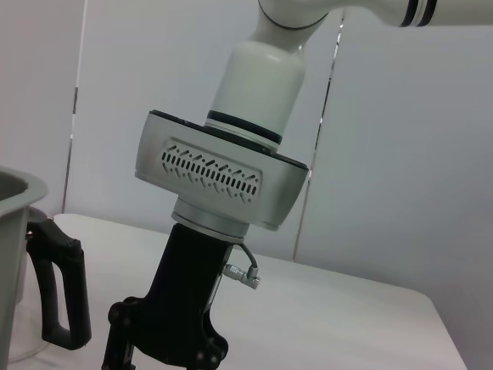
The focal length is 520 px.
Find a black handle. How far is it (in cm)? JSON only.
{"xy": [50, 246], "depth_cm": 42.0}
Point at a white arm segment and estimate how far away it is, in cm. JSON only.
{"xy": [266, 59], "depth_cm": 34.6}
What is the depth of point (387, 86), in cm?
76.0
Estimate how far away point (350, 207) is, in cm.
79.3
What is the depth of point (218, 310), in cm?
59.6
